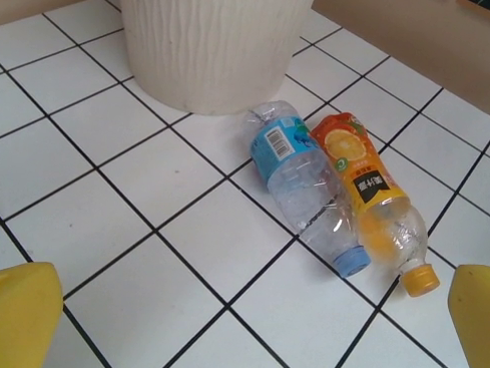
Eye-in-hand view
The approach depth from the fingertips to the blue-label bottle @ column 302, row 181 is about 25.8 centimetres.
The axial distance from the jaws to the orange bottle @ column 372, row 198 is 25.2 centimetres.
